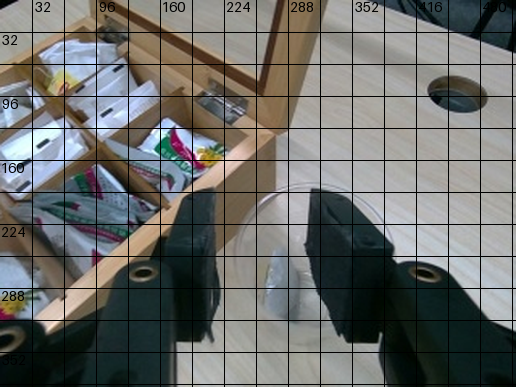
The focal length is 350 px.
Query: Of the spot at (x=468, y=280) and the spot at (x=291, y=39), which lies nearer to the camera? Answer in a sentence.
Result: Of the spot at (x=468, y=280) and the spot at (x=291, y=39), the one in front from the camera's view is the spot at (x=291, y=39).
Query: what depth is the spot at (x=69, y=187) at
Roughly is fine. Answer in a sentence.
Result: Measured from the camera, the spot at (x=69, y=187) is 20cm away.
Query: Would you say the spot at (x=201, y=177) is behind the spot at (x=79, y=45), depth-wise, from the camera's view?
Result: Nope
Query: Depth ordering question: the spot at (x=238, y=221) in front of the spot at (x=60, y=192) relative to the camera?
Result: Nope
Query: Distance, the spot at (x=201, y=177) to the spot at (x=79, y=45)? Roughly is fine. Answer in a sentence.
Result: From the spot at (x=201, y=177) to the spot at (x=79, y=45) it is 18cm.
